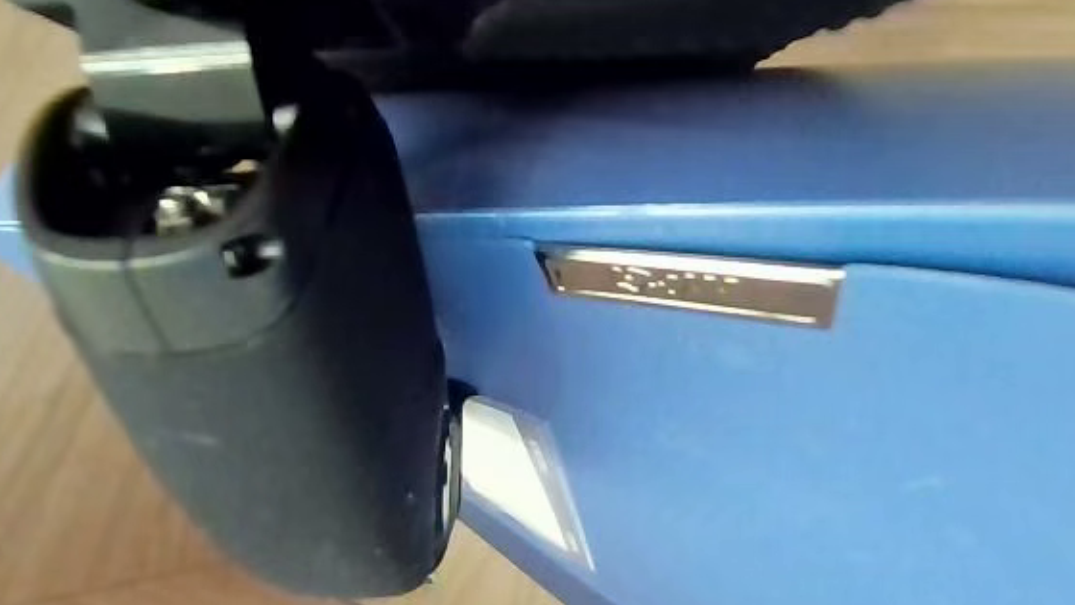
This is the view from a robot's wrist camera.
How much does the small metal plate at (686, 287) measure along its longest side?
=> 3.2 cm.
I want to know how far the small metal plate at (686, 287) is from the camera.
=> 6.4 cm.
